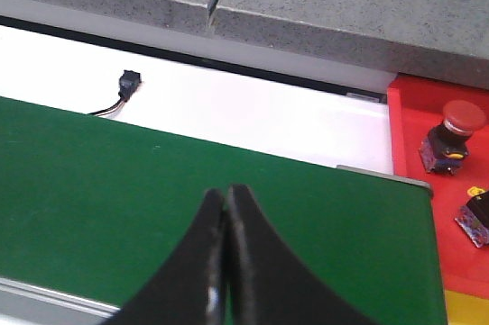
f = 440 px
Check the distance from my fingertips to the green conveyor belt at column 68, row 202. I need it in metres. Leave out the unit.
0.246
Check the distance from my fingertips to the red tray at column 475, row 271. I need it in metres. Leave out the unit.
0.362
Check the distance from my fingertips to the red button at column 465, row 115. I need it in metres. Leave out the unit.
0.371
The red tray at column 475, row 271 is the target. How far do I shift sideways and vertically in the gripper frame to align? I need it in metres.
0.212 right, 0.201 down
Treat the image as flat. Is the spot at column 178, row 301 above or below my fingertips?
below
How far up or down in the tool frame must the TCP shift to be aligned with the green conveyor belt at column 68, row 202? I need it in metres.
0.114 down
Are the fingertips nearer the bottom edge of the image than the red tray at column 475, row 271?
no
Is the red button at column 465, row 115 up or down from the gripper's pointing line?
down
